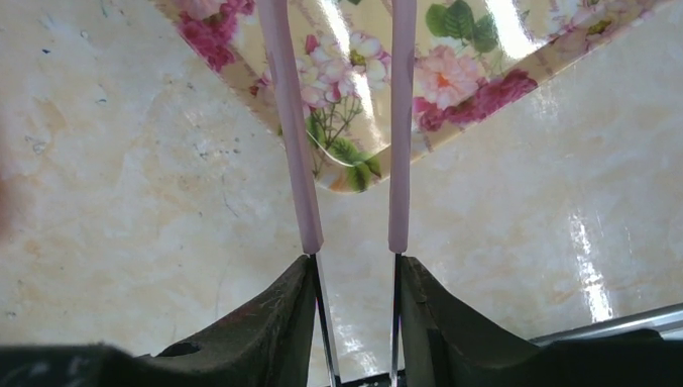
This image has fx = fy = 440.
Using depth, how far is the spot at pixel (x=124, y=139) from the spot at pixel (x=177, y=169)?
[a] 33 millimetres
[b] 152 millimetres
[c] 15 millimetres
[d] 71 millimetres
[a] 33 millimetres
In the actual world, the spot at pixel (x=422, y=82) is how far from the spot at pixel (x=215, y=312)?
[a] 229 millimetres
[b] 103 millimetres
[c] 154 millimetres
[a] 229 millimetres
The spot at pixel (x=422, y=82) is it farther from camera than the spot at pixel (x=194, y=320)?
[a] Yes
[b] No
[b] No
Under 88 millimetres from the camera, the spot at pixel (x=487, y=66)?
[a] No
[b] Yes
[a] No
